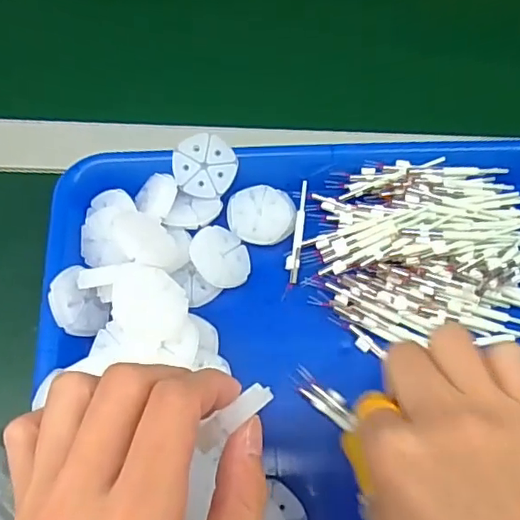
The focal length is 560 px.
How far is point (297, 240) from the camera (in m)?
0.34
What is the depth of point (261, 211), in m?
0.34
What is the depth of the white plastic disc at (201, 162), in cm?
33.7
